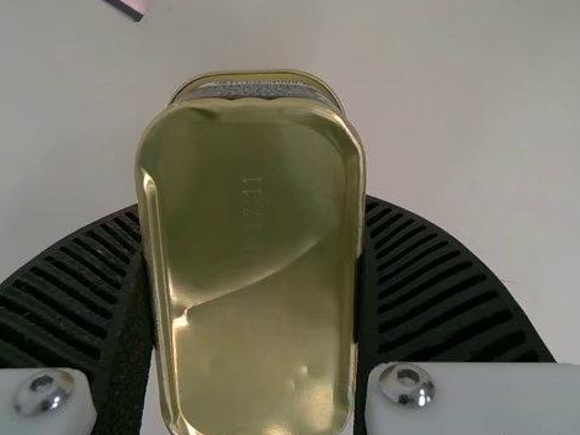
Query: Estimate the camera's range to the surface at (439, 212).
Result: 24.5 cm
Query: Estimate the camera's range to the surface at (525, 277).
Result: 24.6 cm
Query: Estimate the camera's range to the surface at (145, 420).
Result: 25.6 cm
Query: Estimate the camera's range to the surface at (416, 101).
Result: 24.2 cm
Query: Estimate the camera's range to the surface at (469, 141).
Result: 24.3 cm
Query: Estimate the camera's range to the surface at (427, 345).
Result: 8.3 cm
Query: From the surface at (145, 420), how far is the surface at (416, 101)?
Result: 21.8 cm
